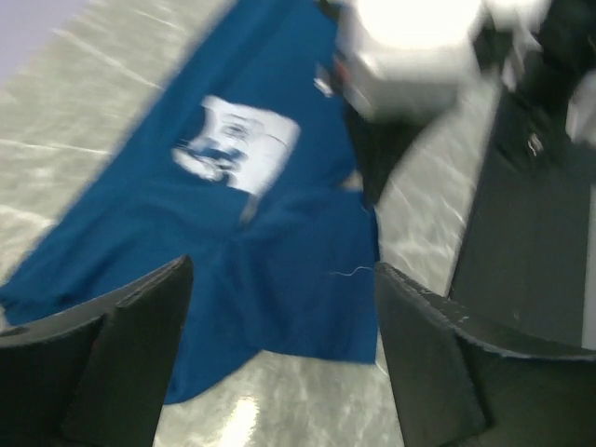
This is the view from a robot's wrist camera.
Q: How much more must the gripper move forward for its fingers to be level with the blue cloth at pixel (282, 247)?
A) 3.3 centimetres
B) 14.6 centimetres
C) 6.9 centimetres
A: B
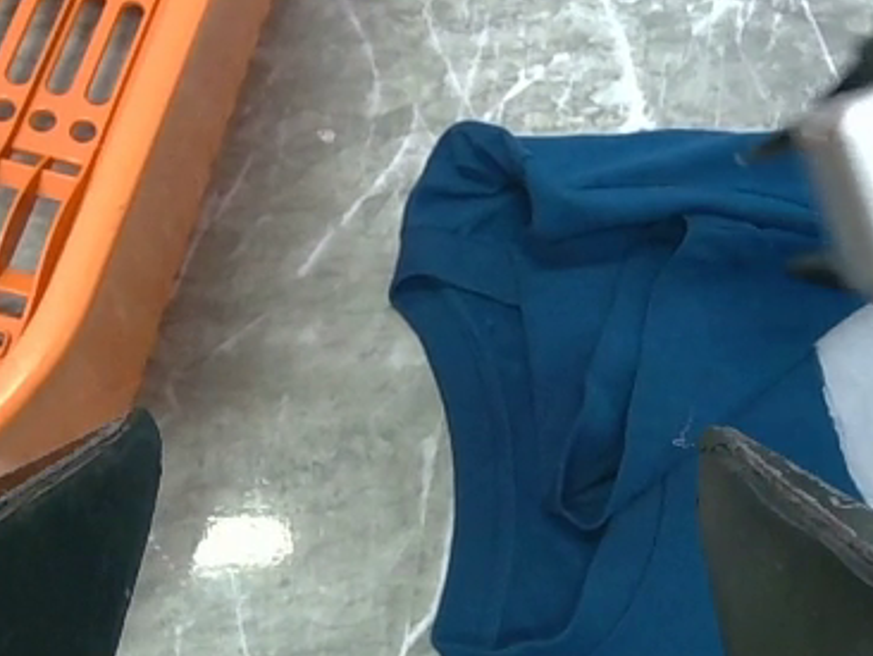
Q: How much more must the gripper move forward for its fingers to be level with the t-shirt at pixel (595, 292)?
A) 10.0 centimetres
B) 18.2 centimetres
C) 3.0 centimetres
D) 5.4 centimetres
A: B
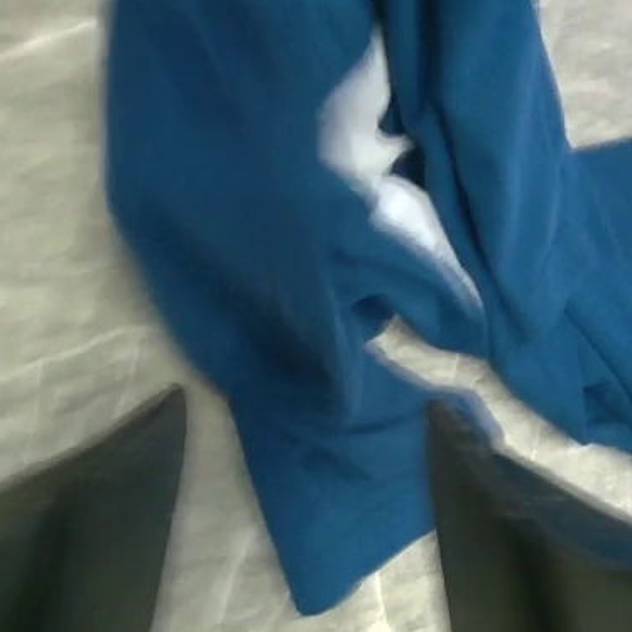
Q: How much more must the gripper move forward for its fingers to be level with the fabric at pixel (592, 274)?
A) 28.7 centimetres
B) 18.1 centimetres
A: B
